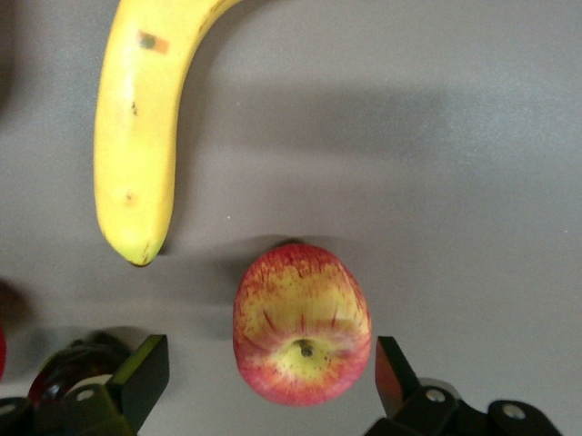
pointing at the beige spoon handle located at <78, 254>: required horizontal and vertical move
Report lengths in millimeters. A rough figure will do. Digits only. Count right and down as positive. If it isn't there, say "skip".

skip

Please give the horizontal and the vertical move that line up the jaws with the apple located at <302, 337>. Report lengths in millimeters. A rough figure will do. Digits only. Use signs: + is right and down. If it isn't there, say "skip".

14, -13

